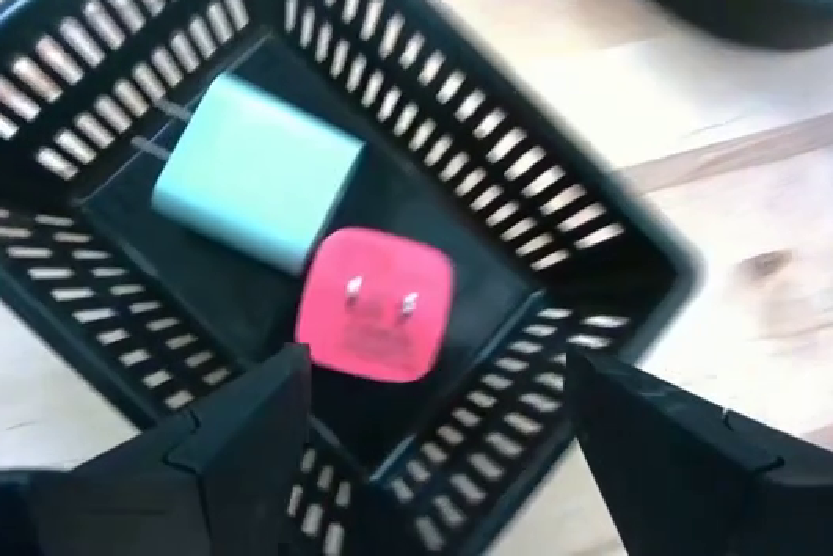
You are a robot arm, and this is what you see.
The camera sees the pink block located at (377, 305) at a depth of 13.1 cm.
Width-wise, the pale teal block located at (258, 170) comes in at 4.8 cm.
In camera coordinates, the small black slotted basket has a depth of 12.8 cm.
